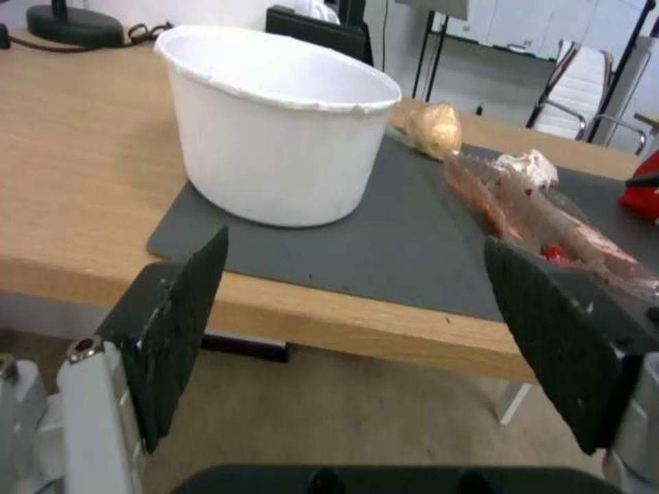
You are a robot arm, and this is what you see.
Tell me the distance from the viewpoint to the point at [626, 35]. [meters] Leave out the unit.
2.77
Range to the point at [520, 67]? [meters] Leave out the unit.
2.93
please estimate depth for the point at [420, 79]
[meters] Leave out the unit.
2.86
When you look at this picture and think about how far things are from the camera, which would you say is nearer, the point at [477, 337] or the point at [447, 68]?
point at [477, 337]
